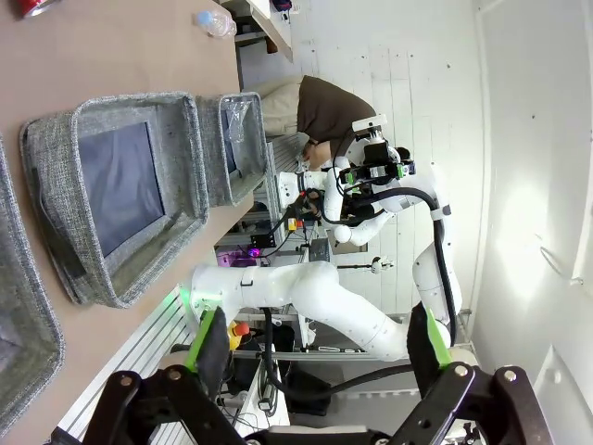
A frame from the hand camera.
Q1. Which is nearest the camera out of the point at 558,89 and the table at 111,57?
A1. the table at 111,57

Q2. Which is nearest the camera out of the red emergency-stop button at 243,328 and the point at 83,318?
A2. the point at 83,318

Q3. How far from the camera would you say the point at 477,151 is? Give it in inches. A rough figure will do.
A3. roughly 120 inches

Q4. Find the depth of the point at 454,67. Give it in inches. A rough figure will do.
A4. roughly 110 inches

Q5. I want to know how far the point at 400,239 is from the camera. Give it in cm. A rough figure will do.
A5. roughly 351 centimeters

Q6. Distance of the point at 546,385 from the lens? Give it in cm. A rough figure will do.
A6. roughly 210 centimeters

